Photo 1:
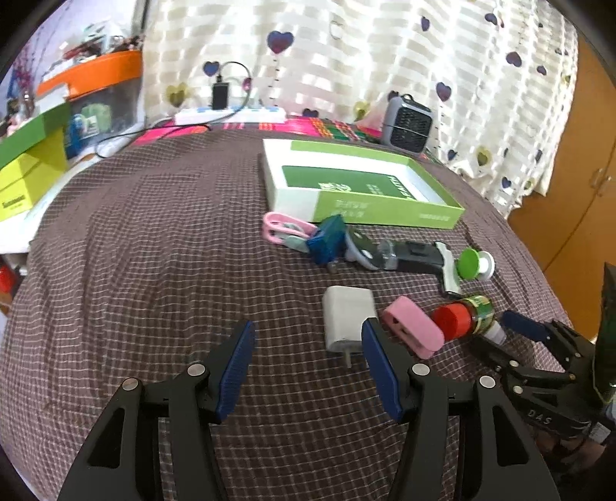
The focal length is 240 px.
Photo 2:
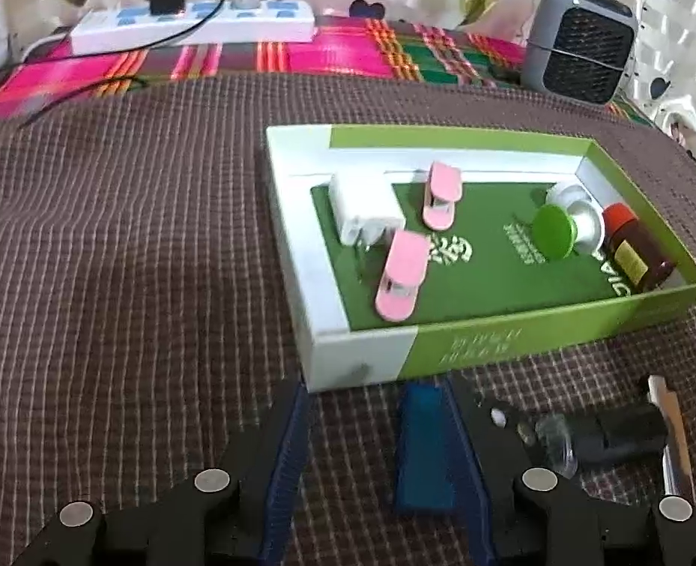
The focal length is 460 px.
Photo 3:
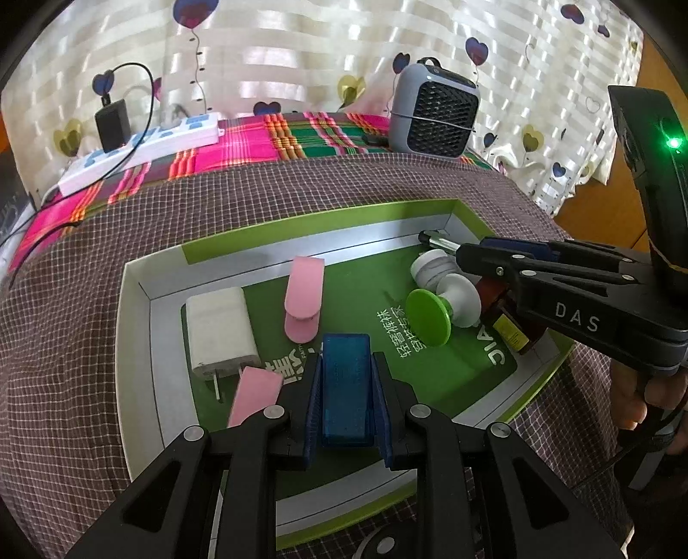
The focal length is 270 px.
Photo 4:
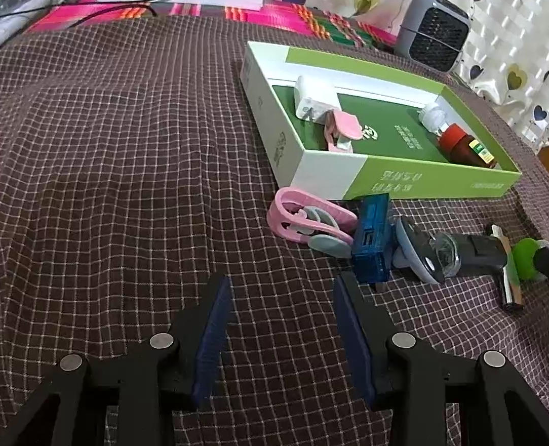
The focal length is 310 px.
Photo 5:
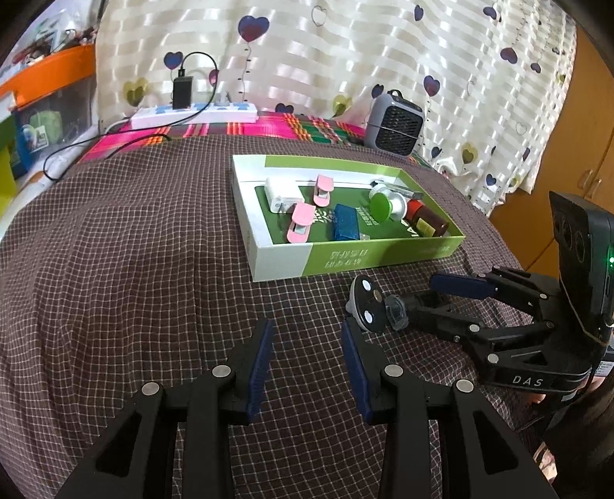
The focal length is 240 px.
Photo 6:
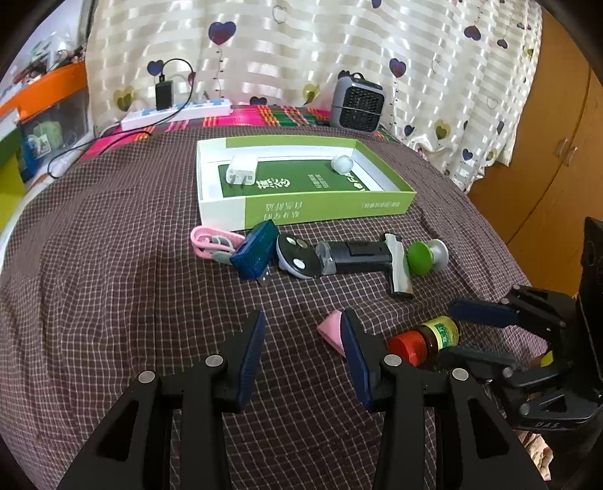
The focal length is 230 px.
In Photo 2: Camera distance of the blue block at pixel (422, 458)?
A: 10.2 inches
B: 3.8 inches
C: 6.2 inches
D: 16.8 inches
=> C
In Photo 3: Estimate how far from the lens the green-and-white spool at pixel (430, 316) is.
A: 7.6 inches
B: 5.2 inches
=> B
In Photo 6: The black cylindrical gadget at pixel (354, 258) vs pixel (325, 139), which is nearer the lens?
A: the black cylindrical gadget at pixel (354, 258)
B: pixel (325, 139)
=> A
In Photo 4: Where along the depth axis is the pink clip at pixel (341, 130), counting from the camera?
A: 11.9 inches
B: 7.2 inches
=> B
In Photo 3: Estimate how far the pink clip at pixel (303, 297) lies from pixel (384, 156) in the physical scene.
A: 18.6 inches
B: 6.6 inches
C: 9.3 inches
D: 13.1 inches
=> C
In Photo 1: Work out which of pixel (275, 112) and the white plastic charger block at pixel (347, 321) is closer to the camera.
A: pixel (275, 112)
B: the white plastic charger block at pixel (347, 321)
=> B
